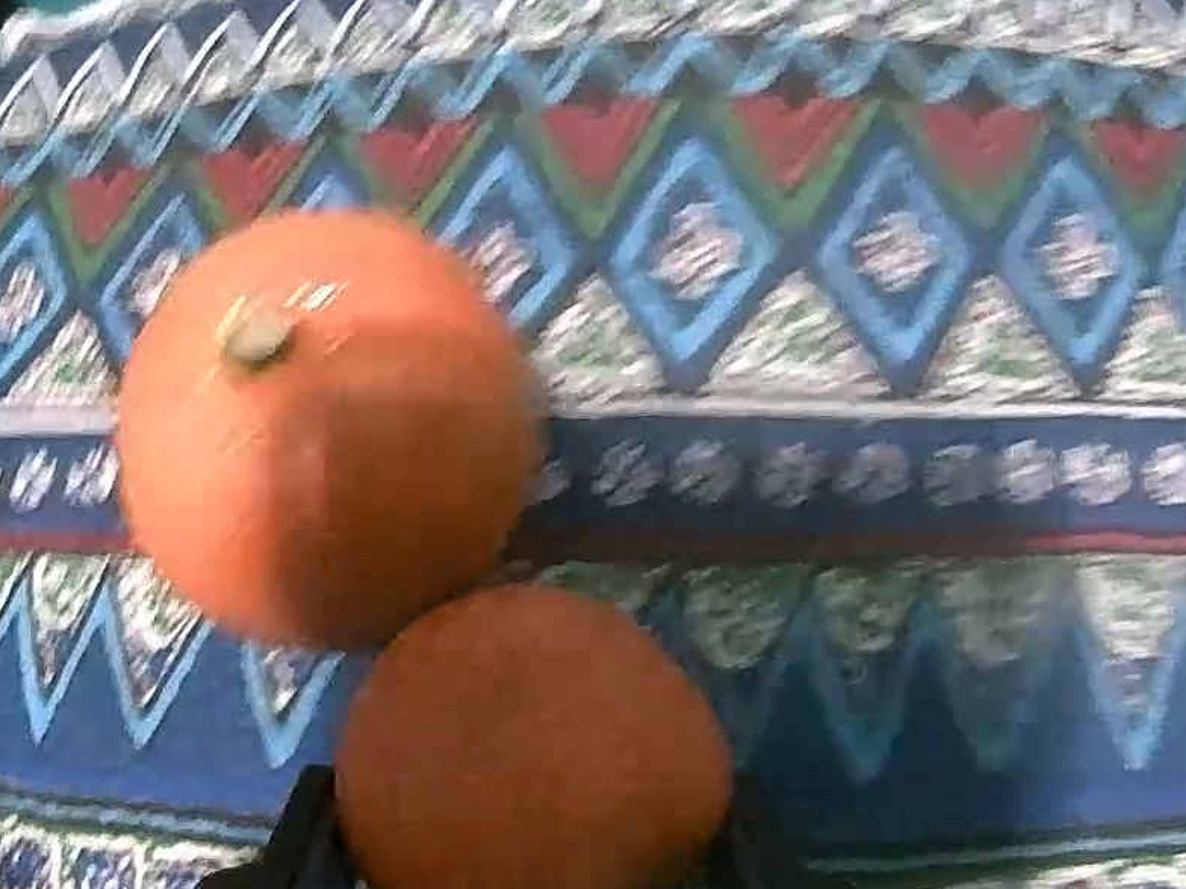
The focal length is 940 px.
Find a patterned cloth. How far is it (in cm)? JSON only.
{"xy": [1082, 374], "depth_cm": 14.4}
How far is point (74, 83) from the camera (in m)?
0.181
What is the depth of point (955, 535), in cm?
14.3
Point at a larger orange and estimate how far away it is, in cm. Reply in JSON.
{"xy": [325, 434], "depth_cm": 11.0}
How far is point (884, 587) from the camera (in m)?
0.143
